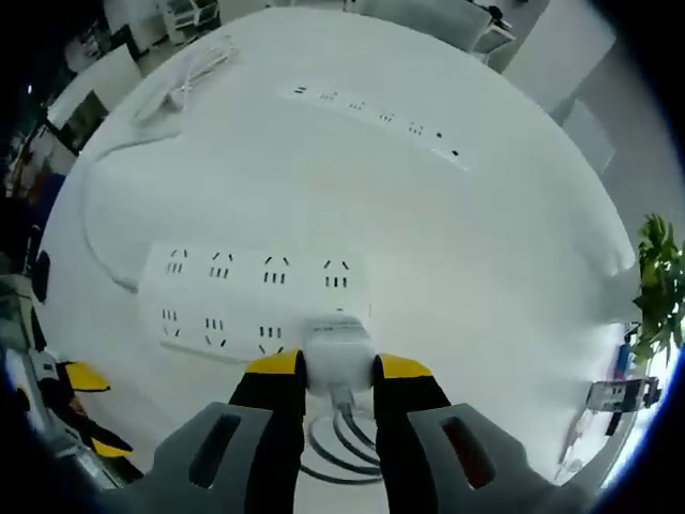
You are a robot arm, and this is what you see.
The Euclidean distance from the wide white power strip @ (257, 293) to the spot at pixel (304, 304) measures 0.037 m.
From the lens, the wide white power strip @ (257, 293) is about 0.164 m away.
The camera is separated from the white desk @ (514, 278) by 0.209 m.
Along the camera's viewing axis, the spot at pixel (446, 286) is 0.196 m out.
The depth of the spot at pixel (216, 286) is 0.159 m.
Of the two, the spot at pixel (224, 170) and the spot at pixel (304, 304), the farther is the spot at pixel (224, 170).
Along the camera's viewing axis, the spot at pixel (419, 269) is 0.197 m out.
